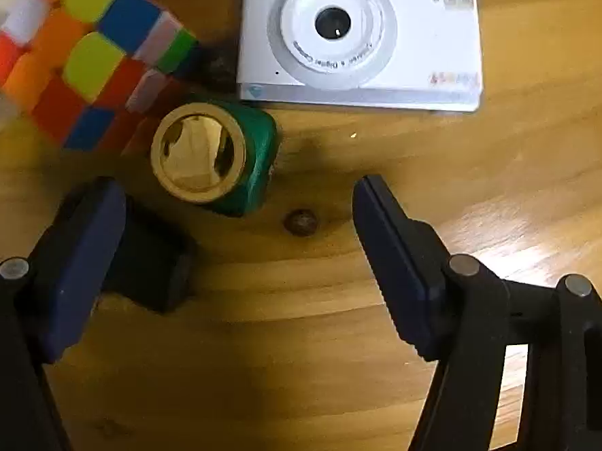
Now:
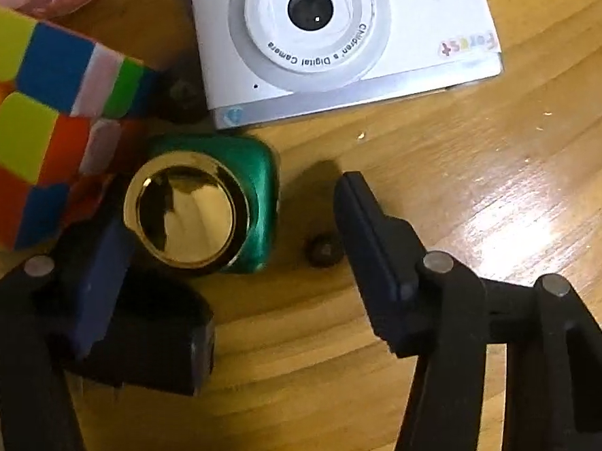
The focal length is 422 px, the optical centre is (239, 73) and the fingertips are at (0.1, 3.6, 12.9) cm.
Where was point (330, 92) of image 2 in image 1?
[333, 91]
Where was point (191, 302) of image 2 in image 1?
[179, 237]
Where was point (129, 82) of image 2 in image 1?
[181, 48]
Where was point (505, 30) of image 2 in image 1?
[495, 76]
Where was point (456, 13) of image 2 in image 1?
[450, 52]
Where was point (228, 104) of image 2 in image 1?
[252, 81]
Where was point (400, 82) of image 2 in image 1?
[391, 96]
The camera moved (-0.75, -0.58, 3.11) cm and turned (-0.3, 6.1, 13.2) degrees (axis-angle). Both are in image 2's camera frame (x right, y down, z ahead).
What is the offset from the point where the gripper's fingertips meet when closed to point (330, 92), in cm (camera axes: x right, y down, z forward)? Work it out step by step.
Same point in image 1: (333, 91)
Lens distortion: small
Corrected for the turn = (333, 91) rotated by (0.3, -6.1, -13.2) degrees = (288, 72)
Parallax in x = 288 − 330 = -42 px
Pixels from centre = 288 − 239 = 49 px
Depth = (focal length × move right − pixels from centre × move ahead) / parallax = (422 × (-0.75) − 49 × 3.11) / (-42) = (-316.5 − 152.39) / (-42) = -468.89 / (-42) = 11.2 cm
Right of the camera = (x − centre x) × depth / focal length = (330 − 239) × 11.2 / 422 = 2.4 cm
Down from the camera = (y − centre y) × depth / focal length = (92 − 73) × 11.2 / 422 = 0.5 cm
From the fingertips = (right, down, depth) − fingertips = (2.4, 0.5, 11.2) − (0.1, 3.6, 12.9) = (2.3, -3.1, -1.7) cm
Between the fingers? no
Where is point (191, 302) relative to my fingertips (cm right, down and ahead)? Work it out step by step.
Same point in image 1: (179, 237)
Lens distortion: too large to triangulate
Estimated depth ≈ 11.9 cm
Right of the camera ≈ -1.5 cm
Down from the camera ≈ 7.3 cm
From the fingertips = (right, down, depth) − fingertips = (-1.5, 7.3, 11.9) − (0.1, 3.6, 12.9) = (-1.6, 3.7, -1.0) cm
Between the fingers? no
